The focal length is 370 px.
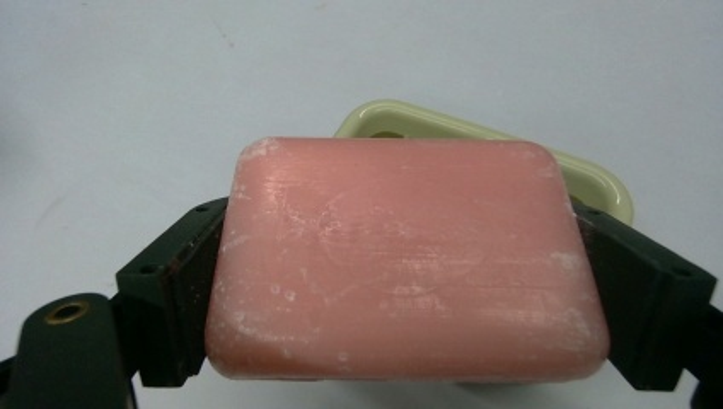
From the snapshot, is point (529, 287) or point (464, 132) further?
point (464, 132)

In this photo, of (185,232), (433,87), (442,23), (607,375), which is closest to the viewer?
(185,232)

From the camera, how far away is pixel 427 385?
0.144m

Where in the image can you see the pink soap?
(406, 259)

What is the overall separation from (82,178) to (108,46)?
0.121 m

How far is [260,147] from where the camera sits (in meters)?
0.082

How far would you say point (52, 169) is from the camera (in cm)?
22.3

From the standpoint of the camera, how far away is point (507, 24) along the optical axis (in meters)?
0.238

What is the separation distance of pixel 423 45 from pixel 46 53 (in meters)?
0.285

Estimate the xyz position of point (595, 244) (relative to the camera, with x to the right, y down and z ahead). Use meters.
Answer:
(0.049, 0.008, 0.076)

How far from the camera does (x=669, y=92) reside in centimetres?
19.9

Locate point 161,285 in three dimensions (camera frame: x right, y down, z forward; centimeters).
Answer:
(-3.3, 1.4, 6.2)

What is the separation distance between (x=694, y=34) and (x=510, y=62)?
107 millimetres

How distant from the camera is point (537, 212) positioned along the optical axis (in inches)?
2.89

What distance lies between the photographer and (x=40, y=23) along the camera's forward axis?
30.5 cm

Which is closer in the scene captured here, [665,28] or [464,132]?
[464,132]

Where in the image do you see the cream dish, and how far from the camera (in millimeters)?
(599, 176), 143 millimeters

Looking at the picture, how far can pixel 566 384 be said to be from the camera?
0.138m

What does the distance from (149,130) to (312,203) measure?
7.92 inches
